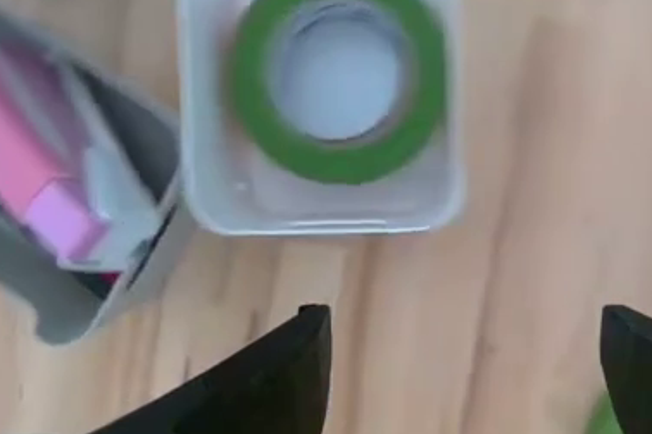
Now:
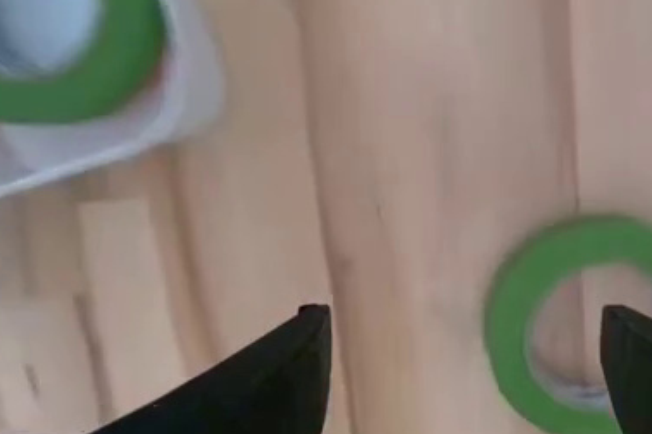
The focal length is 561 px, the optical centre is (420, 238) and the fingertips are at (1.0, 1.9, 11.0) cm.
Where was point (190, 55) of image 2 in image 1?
[459, 177]
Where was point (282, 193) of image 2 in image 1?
[457, 287]
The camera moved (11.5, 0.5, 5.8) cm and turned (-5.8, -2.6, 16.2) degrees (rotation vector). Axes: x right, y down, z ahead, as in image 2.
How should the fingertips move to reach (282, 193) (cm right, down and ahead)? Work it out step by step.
Match in image 1: (457, 287)
Lens distortion: small
Corrected for the turn = (457, 287) rotated by (5.8, 2.6, -16.2) degrees = (486, 215)
Disparity in x = 486 - 282 = 204 px
Pixels from centre = 486 - 420 = 66 px
Depth = (focal length * move right - pixels from centre * move ahead) / disparity = (561 * 11.5 - 66 * 5.8) / 204 = (6451.5 - 382.8) / 204 = 6068.7 / 204 = 29.7 cm
Right of the camera = (x - centre x) * depth / focal length = (282 - 420) * 29.7 / 561 = -7.3 cm
Down from the camera = (y - centre y) * depth / focal length = (193 - 238) * 29.7 / 561 = -2.4 cm
From the fingertips = (right, down, depth) - fingertips = (-7.3, -2.4, 29.7) - (1.0, 1.9, 11.0) = (-8.3, -4.3, 18.7) cm
Between the fingers? no
